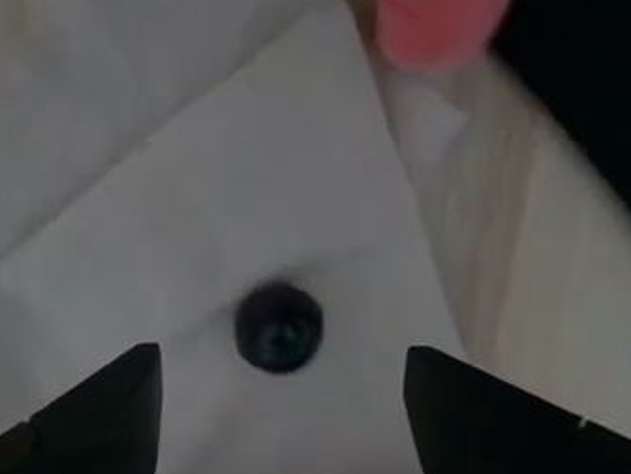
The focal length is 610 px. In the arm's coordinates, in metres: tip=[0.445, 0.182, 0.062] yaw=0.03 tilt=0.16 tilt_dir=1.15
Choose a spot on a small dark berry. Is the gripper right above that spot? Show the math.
Small dark berry: pixel (280, 328)
Going straight down, the gripper lands at: (256, 305)
Gap right in the picture ≈ 0.006 m
Gap up in the picture ≈ -0.005 m
Picture right, in the arm's axes = (cos(yaw), sin(yaw)) = (cos(0.03), sin(0.03)) = (1.000, 0.030)
Picture up, in the arm's axes = (-sin(yaw), cos(yaw)) = (-0.030, 1.000)
Move = gap right × picture right + gap up × picture up = 0.006 × (1.000, 0.030) + (-0.005) × (-0.030, 1.000) = (0.006, -0.005) m
Target = tip + move = (0.445, 0.182) + (0.006, -0.005) = (0.451, 0.177) m
Distance to move = √(0.006² + (-0.005)²) = 0.008 m
Lined up (within 0.02 m)? 0.008 < 0.02, so yes
